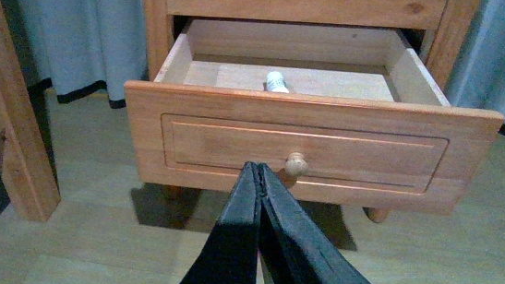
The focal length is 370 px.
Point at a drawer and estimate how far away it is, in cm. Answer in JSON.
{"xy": [380, 139], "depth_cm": 37.1}
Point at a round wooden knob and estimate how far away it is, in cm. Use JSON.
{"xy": [296, 167], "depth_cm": 38.1}
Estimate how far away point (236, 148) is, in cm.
40.5
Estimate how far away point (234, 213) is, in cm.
7.7
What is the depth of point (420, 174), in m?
0.386
